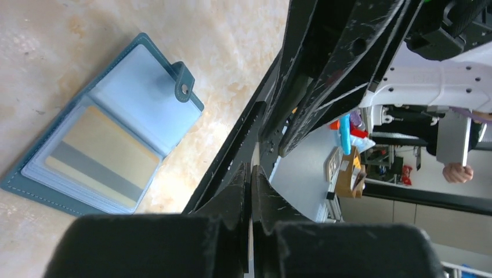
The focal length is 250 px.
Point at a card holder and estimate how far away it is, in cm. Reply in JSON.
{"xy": [87, 167], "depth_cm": 19.7}
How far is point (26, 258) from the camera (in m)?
0.177
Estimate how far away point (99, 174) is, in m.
0.205
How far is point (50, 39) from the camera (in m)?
0.181
